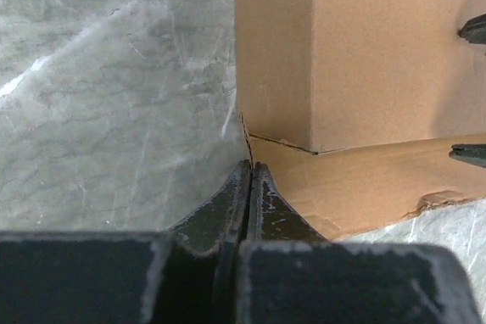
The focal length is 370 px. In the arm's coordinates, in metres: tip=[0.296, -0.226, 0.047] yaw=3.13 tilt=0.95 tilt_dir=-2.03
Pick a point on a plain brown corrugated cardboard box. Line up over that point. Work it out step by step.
Plain brown corrugated cardboard box: at (364, 76)
Where the gripper would land: (220, 157)
Offset right in the picture ≈ 0.029 m
Offset up in the picture ≈ 0.037 m
Picture right, in the arm's axes = (cos(yaw), sin(yaw)) = (cos(3.13), sin(3.13)) = (-1.000, 0.012)
Picture up, in the arm's axes = (-sin(yaw), cos(yaw)) = (-0.012, -1.000)
Move = offset right × picture right + offset up × picture up = 0.029 × (-1.000, 0.012) + 0.037 × (-0.012, -1.000) = (-0.029, -0.037) m
Goal = tip + move = (0.296, -0.226) + (-0.029, -0.037) = (0.267, -0.263) m
Length of the move = √((-0.029)² + (-0.037)²) = 0.047 m
Lined up to begin with (within 0.02 m)? 0.047 ≥ 0.02, so no
